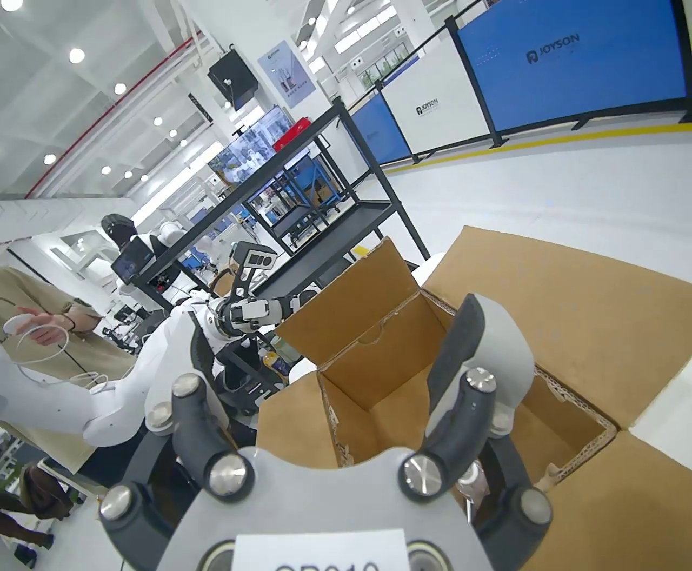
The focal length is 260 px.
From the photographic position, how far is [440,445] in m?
0.062

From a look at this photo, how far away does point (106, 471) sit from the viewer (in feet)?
2.042

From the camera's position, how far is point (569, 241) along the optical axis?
49.22 inches

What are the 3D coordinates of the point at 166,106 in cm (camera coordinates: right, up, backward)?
(-303.6, 321.6, -440.2)

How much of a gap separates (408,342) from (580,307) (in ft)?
0.898

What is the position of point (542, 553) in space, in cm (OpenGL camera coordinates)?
(13.7, -17.7, -15.5)

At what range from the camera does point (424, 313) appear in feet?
1.495

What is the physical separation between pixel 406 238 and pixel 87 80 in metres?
4.882

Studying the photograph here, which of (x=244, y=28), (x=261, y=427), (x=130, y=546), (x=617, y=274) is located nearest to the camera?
(x=130, y=546)

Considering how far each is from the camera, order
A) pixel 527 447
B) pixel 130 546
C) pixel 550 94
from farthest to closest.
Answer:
1. pixel 550 94
2. pixel 527 447
3. pixel 130 546

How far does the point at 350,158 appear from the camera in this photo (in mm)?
3896

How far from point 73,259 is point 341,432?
5.305 meters

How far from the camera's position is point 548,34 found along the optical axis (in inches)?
61.22

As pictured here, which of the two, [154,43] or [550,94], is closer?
[550,94]

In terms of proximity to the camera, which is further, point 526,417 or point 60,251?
point 60,251

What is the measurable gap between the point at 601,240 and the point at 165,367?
1.694 m

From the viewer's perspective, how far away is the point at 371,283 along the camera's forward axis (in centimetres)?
42.3

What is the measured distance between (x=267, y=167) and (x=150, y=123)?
17.921 feet

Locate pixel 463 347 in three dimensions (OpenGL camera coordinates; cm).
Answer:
(4.1, -2.0, -8.4)

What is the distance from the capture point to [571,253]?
25.8cm

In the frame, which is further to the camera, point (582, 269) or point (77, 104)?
point (77, 104)

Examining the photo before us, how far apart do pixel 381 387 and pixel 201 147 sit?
579.3cm

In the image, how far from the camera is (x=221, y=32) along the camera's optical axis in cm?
298.9
